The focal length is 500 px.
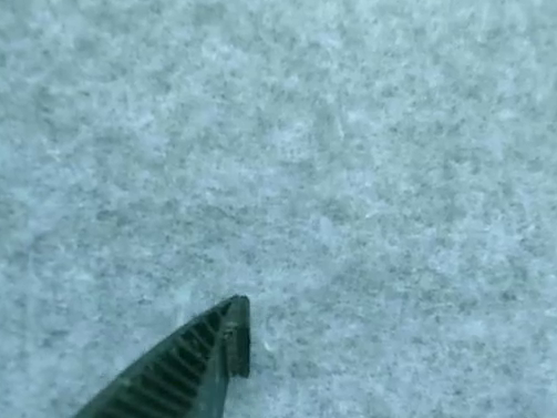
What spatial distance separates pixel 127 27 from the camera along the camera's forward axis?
120 mm

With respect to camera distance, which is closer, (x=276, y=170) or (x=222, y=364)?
(x=222, y=364)

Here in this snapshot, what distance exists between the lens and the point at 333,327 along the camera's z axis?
12.3 cm

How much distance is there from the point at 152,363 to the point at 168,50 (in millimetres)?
72

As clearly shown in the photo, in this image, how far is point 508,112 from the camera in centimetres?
13.3

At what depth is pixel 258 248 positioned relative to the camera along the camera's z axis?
12.1 centimetres

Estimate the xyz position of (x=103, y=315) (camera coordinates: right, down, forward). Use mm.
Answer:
(-40, 24, 116)

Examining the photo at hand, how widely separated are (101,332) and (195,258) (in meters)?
0.03

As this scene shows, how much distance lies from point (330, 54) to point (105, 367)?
0.09 m

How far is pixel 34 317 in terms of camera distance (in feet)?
0.37

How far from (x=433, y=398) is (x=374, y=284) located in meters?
0.03

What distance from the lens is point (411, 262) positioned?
0.13 m

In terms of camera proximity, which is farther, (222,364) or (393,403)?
(393,403)

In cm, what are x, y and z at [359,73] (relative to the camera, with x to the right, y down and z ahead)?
(2.1, -3.5, 12.7)

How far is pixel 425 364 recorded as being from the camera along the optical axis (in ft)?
0.41

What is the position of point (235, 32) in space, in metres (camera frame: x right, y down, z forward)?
(-0.011, -0.043, 0.123)

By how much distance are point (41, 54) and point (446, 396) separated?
0.13 meters

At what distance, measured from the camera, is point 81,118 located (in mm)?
117

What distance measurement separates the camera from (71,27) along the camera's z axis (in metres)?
0.12
